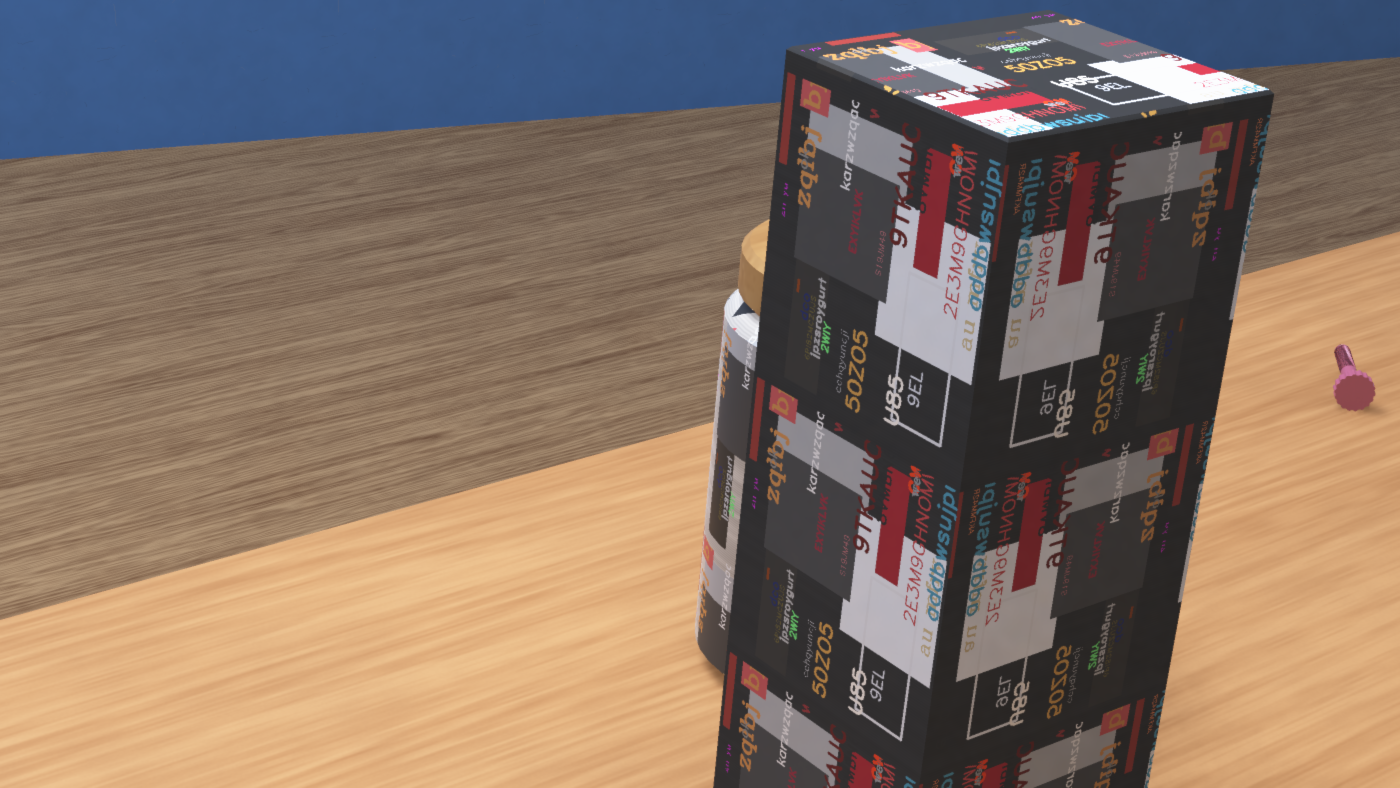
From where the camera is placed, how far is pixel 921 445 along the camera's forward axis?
1.669 feet

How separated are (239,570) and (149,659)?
0.181 ft

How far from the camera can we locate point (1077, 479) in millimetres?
525

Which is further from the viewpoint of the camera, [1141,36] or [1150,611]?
[1141,36]

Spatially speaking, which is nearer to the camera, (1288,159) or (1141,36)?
(1288,159)

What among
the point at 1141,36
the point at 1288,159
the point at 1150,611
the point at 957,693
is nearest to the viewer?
the point at 957,693

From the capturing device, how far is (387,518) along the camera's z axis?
29.66 inches

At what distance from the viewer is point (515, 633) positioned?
27.40 inches

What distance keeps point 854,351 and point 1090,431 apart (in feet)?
0.172

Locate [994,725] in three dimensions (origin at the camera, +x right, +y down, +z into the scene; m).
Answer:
(0.064, 0.072, 0.539)

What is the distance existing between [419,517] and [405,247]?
2.037 meters

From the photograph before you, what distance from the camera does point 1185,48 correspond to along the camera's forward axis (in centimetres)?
367.0

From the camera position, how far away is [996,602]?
0.524 meters

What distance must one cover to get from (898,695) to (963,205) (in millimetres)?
111

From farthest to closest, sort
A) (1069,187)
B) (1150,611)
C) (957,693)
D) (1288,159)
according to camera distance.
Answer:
(1288,159)
(1150,611)
(957,693)
(1069,187)

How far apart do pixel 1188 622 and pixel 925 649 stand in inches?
9.29

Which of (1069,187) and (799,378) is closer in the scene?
(1069,187)

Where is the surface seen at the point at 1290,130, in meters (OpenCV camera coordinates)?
(0.822, -0.367, 3.461)

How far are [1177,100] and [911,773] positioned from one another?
0.152 meters

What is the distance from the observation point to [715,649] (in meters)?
0.675

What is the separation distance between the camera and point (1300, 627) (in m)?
0.738

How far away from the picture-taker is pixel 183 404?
2.346 metres

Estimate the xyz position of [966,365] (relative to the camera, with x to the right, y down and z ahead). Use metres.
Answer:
(0.053, -0.006, 0.493)
